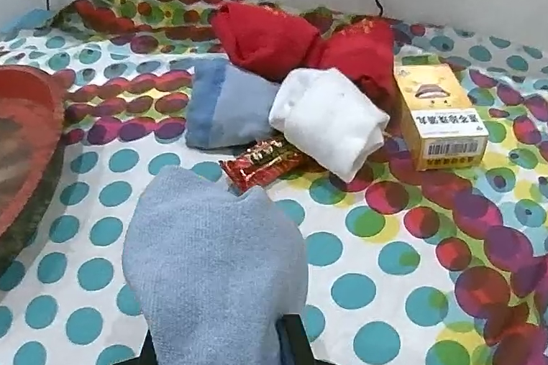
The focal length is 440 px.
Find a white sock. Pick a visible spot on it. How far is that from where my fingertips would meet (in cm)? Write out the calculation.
Where the fingertips would meet: at (229, 336), depth ≈ 12.9 cm
White sock: at (328, 122), depth ≈ 24.9 cm
Ahead = object depth - fingertip depth = 24.9 - 12.9 = 12.0 cm
Right of the fingertips ≈ 5.8 cm
Down from the fingertips ≈ -9.0 cm
Total distance = √(ahead² + right² + down²) = √(12.0² + 5.8² + (-9.0)²) = 16.1 cm
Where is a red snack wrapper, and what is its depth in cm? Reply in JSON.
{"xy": [263, 162], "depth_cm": 28.2}
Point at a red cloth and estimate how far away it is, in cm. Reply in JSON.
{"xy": [285, 39], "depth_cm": 29.7}
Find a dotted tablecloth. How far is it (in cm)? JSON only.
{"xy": [371, 302], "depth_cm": 22.6}
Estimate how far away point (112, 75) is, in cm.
41.5
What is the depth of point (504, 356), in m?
0.174
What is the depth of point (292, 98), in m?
0.266
